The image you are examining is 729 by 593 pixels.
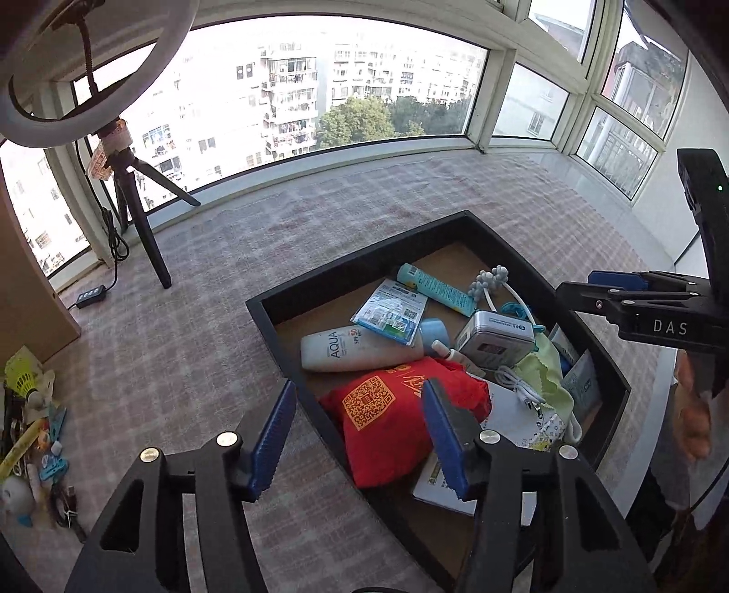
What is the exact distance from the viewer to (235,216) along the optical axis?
0.39 m

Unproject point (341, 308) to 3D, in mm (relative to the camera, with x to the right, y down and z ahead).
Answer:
(-20, -1, 306)

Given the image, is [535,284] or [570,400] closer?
[570,400]

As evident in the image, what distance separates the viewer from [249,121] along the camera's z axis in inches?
13.93

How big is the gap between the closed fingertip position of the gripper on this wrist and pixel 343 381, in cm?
13.3

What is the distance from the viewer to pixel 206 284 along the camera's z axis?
1.020ft

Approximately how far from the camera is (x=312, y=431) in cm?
23.1

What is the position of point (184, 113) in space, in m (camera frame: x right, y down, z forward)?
(-0.261, -0.291, 0.278)

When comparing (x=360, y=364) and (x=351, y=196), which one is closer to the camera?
(x=360, y=364)

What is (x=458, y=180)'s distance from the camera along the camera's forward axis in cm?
50.8

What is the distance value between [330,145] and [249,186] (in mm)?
181

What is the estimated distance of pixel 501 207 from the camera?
47.1cm

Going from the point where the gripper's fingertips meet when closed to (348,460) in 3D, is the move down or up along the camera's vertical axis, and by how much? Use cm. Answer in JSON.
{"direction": "down", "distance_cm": 7.2}

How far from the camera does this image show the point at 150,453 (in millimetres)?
60

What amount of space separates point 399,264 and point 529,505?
0.30m

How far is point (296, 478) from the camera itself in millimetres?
206

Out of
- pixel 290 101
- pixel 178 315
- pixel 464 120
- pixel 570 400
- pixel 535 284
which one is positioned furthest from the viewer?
pixel 464 120

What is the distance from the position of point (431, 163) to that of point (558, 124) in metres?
0.92

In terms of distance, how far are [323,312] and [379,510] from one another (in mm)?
204

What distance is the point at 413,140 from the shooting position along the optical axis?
0.56 meters

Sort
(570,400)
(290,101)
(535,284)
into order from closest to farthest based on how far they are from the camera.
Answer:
(570,400) < (535,284) < (290,101)

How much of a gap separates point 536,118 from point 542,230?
2.310 ft

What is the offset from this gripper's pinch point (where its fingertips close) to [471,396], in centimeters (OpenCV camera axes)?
(7.7, 2.5, 4.5)

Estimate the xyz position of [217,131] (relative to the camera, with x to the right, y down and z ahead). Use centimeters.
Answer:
(-22.6, -28.2, 33.5)

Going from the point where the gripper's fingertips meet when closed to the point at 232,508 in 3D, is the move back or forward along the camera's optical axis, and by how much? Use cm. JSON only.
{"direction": "back", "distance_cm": 8.3}

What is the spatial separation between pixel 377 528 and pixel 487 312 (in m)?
0.22

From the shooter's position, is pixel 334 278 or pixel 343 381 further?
pixel 334 278
